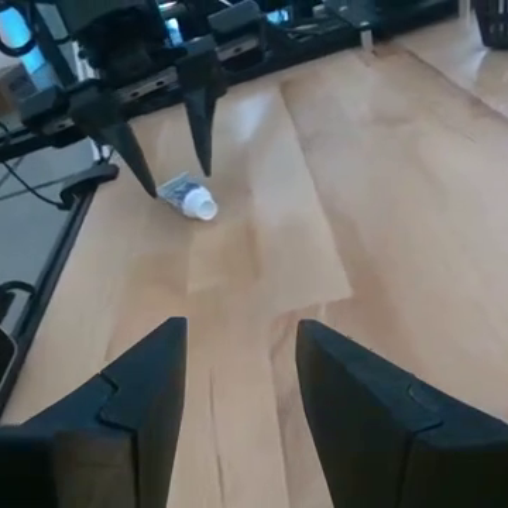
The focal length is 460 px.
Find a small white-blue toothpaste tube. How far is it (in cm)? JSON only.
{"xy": [185, 195], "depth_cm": 33.4}
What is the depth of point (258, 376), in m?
0.208
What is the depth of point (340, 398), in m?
0.081
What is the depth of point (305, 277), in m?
0.251
